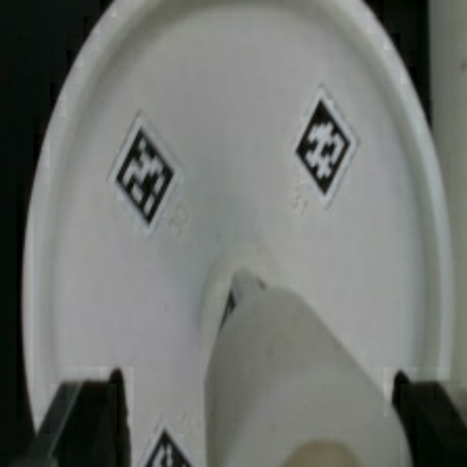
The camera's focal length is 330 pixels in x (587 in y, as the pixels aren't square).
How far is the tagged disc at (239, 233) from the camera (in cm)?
15.4
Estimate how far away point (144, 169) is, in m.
0.159
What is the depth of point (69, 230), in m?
0.158
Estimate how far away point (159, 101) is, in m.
0.158
